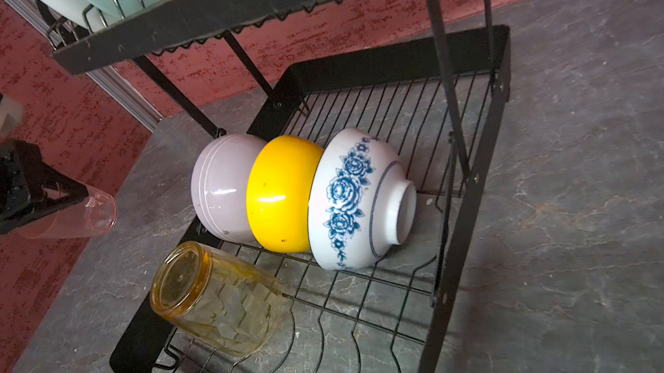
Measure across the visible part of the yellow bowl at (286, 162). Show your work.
Physical size ~ 10.0 cm
Edge pixels: (273, 250), (289, 136)
Size in pixels = sqrt((289 - 273)**2 + (250 - 136)**2) = 115 px
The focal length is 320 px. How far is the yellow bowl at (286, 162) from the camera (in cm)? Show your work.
Depth = focal length * physical size / size in pixels = 320 * 10.0 / 115 = 27.8 cm
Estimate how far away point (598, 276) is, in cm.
22.9
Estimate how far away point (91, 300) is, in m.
0.524
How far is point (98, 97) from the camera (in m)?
0.713
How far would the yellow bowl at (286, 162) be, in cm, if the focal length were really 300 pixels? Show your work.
Depth = focal length * physical size / size in pixels = 300 * 10.0 / 115 = 26.1 cm
